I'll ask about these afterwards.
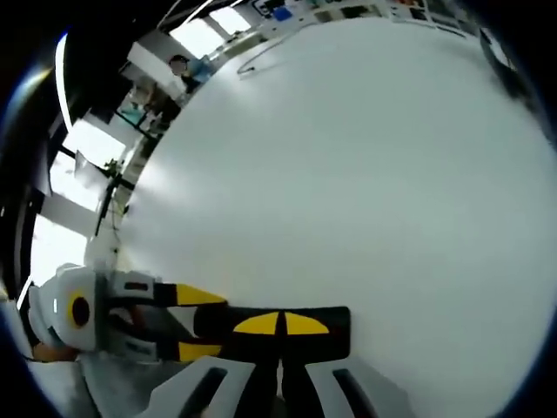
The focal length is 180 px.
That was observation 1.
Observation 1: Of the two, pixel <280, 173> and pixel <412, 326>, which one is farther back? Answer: Pixel <280, 173>
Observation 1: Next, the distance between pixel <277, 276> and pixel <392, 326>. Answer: 100mm
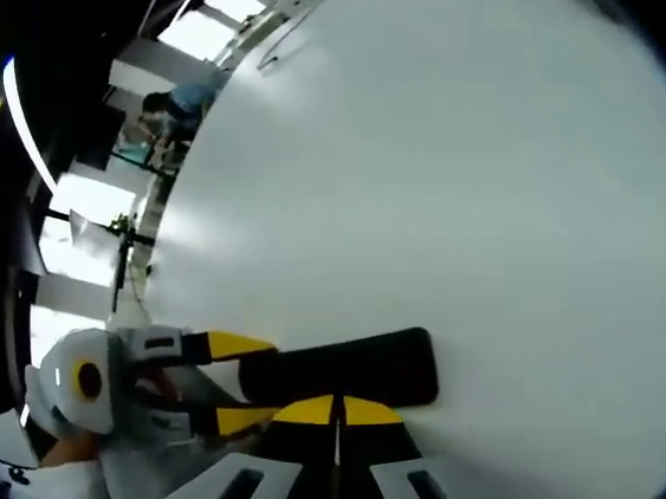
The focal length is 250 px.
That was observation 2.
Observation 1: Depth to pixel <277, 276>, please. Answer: 151mm
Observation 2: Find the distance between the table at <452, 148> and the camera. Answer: 134mm
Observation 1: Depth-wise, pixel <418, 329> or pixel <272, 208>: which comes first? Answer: Pixel <418, 329>
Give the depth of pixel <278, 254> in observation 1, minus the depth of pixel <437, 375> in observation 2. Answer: 55mm
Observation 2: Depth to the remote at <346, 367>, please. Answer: 124mm
